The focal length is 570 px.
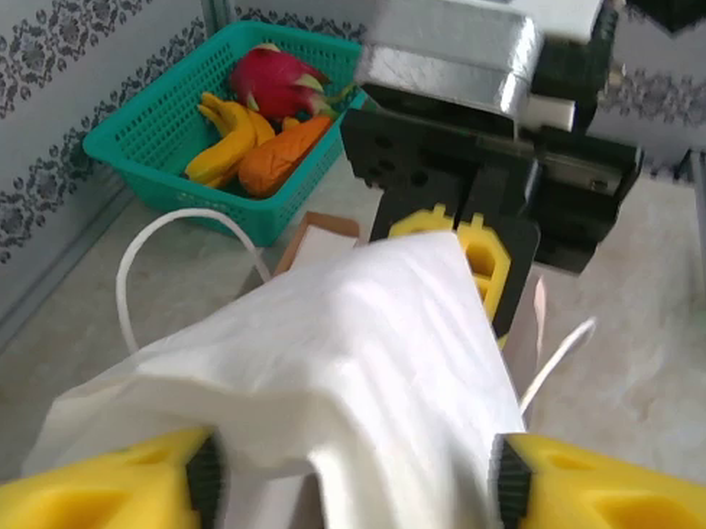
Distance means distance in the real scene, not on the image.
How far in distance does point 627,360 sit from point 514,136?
0.470 m

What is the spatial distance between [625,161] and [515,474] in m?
0.133

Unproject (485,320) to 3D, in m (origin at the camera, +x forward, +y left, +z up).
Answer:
(0.142, -0.033, -0.014)

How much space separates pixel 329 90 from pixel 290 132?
0.181 meters

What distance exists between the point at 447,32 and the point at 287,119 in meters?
0.694

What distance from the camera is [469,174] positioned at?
0.192 m

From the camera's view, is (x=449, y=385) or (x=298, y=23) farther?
(x=298, y=23)

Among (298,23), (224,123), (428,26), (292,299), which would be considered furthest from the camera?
(298,23)

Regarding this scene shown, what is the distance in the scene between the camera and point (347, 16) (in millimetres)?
828

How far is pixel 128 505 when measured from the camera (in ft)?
0.225

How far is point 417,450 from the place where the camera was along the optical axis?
0.093 m

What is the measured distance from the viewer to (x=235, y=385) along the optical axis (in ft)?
0.291

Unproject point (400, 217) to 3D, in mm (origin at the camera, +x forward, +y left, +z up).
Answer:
(191, -16, 16)

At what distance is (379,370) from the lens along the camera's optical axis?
0.095 m

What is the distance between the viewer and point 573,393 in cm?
55.7

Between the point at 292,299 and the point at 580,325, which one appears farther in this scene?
the point at 580,325

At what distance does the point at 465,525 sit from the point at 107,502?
0.056 meters

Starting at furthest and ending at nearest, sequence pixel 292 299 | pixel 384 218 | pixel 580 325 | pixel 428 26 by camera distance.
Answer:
pixel 580 325, pixel 384 218, pixel 428 26, pixel 292 299

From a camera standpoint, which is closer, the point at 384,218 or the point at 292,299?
the point at 292,299

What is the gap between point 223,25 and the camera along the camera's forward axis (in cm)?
87.7

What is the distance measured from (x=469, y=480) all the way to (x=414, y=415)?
17 millimetres

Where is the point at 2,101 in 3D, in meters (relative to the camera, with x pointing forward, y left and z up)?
(0.567, 0.355, 0.165)

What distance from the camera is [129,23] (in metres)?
0.716
